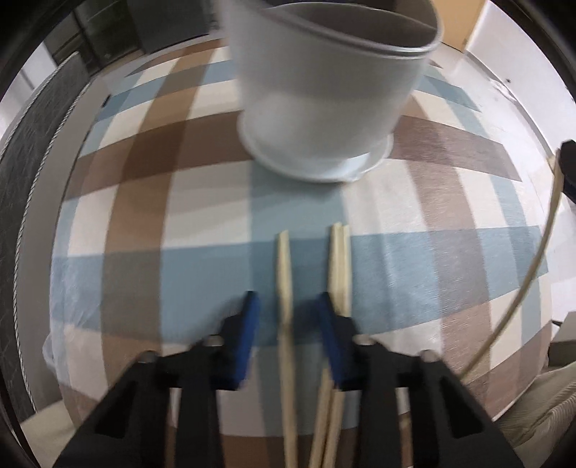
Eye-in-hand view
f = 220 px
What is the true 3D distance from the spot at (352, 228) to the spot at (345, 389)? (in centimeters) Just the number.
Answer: 10.0
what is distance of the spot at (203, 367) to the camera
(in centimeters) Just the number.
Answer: 6.6
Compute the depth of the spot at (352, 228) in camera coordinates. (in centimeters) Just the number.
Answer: 14.0
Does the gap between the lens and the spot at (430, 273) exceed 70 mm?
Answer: yep
